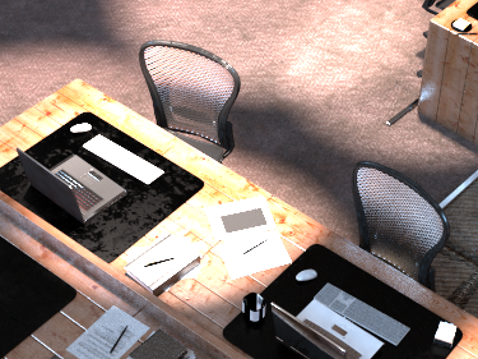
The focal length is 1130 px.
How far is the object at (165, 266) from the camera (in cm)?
516.3
